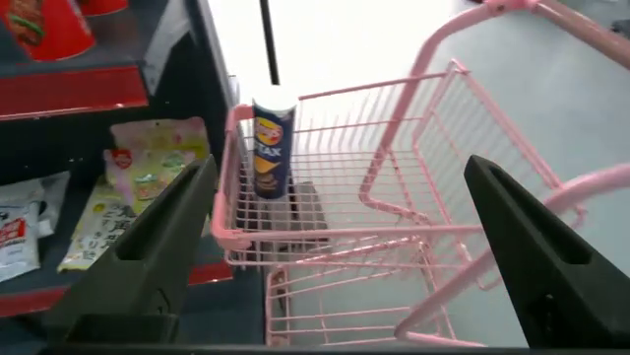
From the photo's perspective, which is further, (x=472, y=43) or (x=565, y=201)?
(x=472, y=43)

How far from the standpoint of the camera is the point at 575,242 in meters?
0.08

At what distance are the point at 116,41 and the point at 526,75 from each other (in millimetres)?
2404

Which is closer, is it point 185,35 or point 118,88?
point 118,88

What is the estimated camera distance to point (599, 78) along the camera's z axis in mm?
2029

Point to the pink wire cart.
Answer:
(325, 235)

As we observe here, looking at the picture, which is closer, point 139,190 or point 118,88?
point 118,88

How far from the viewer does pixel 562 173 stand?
1505 mm

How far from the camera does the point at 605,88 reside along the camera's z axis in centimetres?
196.6

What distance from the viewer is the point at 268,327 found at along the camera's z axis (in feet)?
2.97

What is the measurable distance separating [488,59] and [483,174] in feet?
8.30

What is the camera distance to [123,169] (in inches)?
22.90

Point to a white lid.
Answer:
(275, 97)

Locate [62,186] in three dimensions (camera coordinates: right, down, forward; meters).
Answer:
(-0.571, 0.019, 0.747)

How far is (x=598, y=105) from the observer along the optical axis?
6.099 ft

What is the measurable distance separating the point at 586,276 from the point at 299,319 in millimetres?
1020

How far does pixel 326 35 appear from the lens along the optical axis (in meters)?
2.44

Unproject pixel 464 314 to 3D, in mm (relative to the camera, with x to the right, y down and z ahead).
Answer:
(489, 430, 1019)

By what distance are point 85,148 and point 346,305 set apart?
33.55 inches
